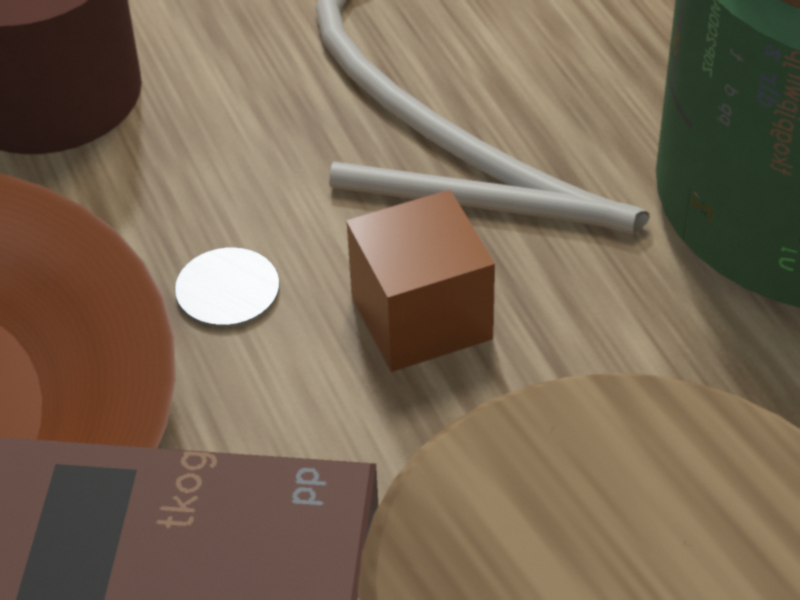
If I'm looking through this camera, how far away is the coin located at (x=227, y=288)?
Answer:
about 41.2 cm
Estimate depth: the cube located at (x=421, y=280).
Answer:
about 38.1 cm
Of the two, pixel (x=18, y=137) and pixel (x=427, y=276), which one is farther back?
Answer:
pixel (x=18, y=137)
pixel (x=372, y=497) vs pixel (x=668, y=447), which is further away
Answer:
pixel (x=372, y=497)
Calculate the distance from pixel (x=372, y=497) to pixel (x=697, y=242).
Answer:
about 17.0 cm
